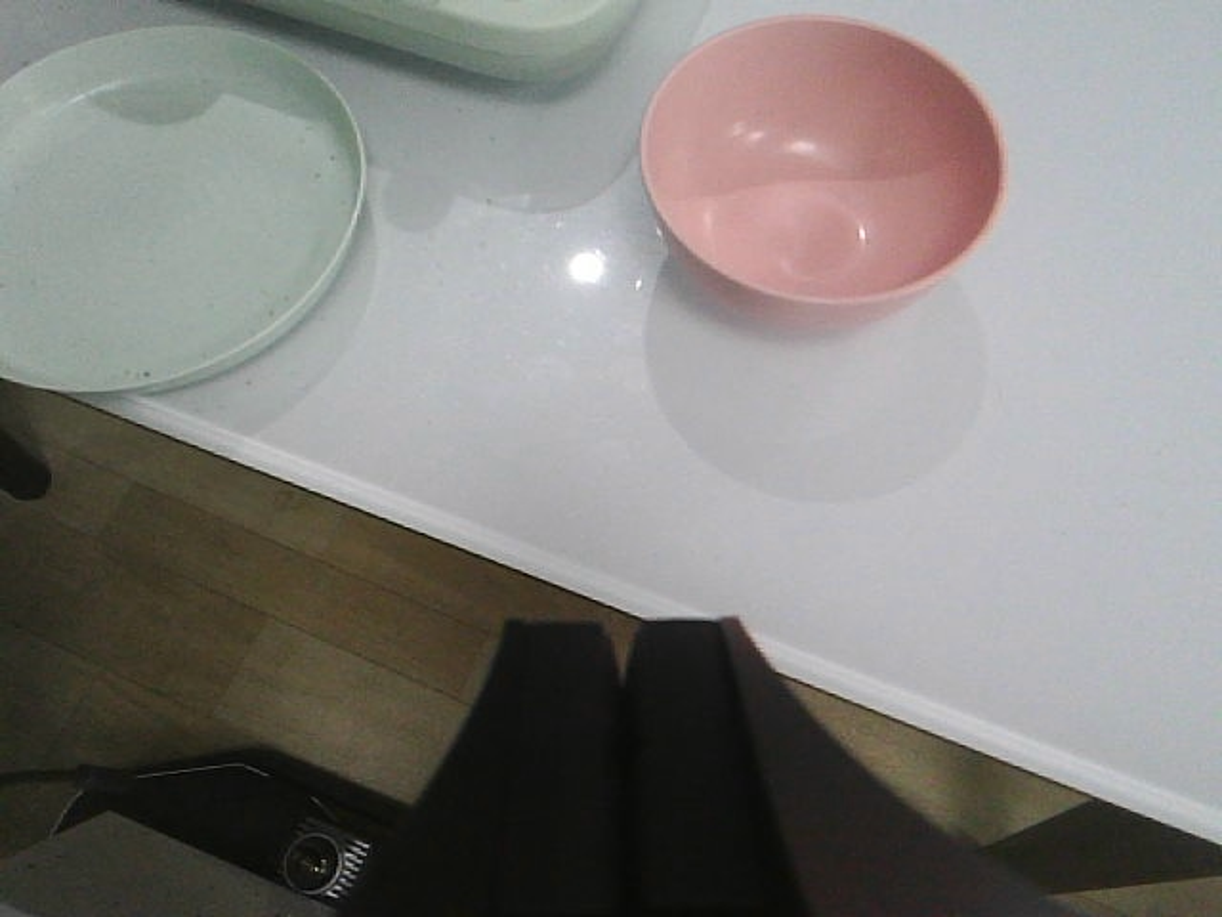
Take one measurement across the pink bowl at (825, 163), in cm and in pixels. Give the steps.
Actual span ≈ 13.6 cm
Edges: (642, 161), (1003, 161)
Span in pixels = 1003 − 642 = 361 px
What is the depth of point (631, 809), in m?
0.08
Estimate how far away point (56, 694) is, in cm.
107.0
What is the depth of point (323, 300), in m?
0.39
